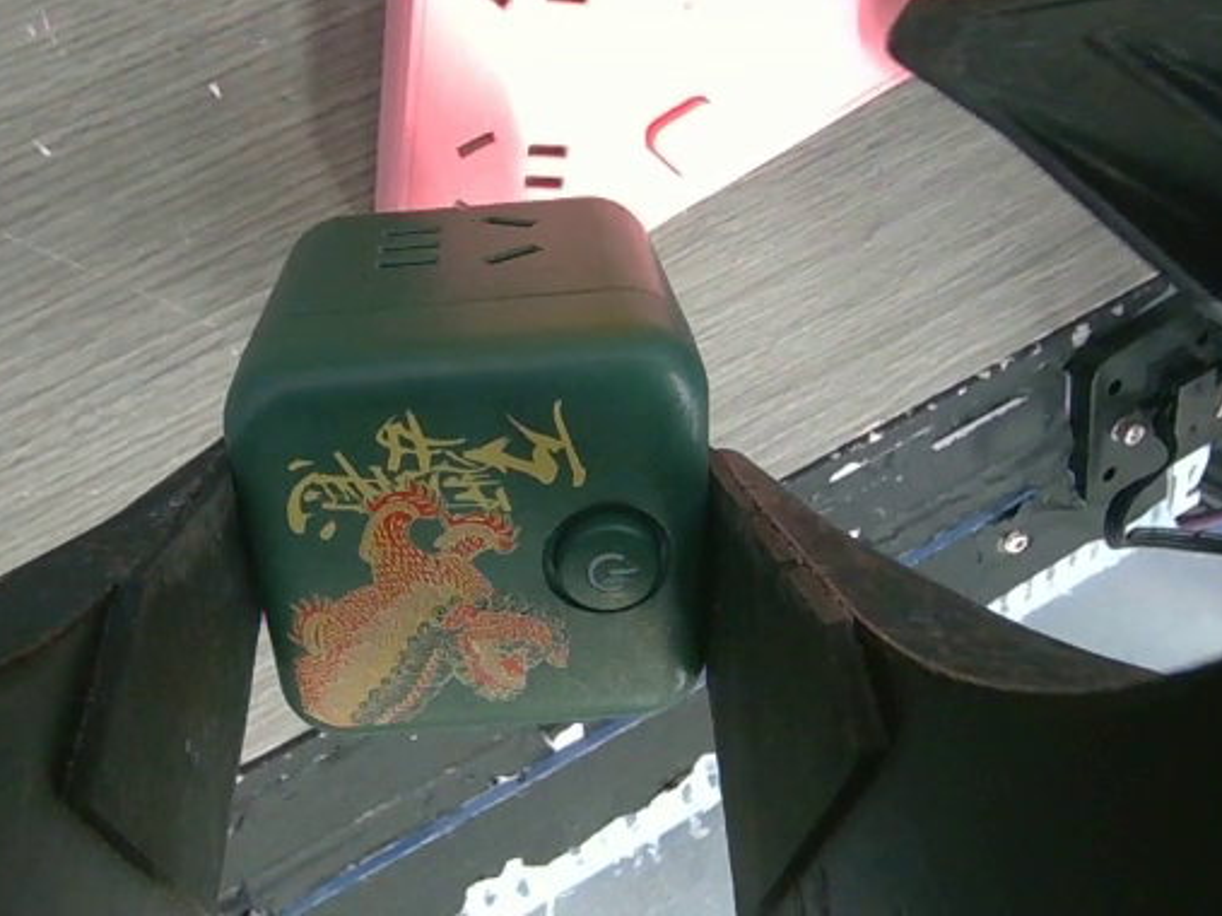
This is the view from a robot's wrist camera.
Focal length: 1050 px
1. What is the distance between the camera and the dark green cube plug at (468,386)?
1. 11.6 cm 2. 6.0 cm
1
2. gripper aperture needed for the dark green cube plug at (468,386)?
1. 8.8 cm 2. 5.5 cm 3. 14.2 cm
2
3. Could you tell me how far apart the dark green cube plug at (468,386) and the pink power strip at (632,34) really are?
1. 36.1 cm 2. 19.3 cm 3. 10.3 cm
3
